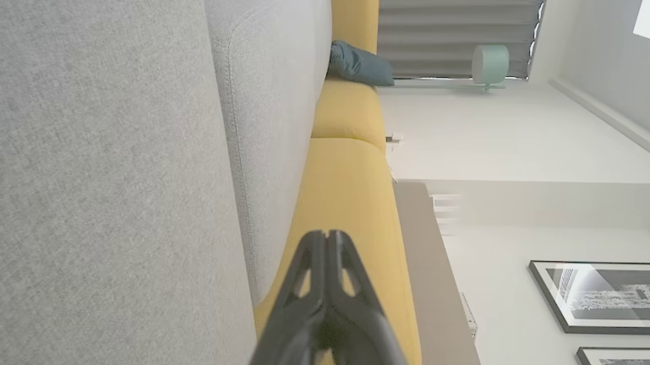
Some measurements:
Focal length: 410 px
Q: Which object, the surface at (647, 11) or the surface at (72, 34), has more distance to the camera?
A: the surface at (647, 11)
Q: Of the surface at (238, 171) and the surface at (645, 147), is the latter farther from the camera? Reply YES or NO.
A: YES
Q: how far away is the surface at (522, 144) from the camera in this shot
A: 253 centimetres
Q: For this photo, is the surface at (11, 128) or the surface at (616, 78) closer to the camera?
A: the surface at (11, 128)
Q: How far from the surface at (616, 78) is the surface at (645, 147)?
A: 78 centimetres
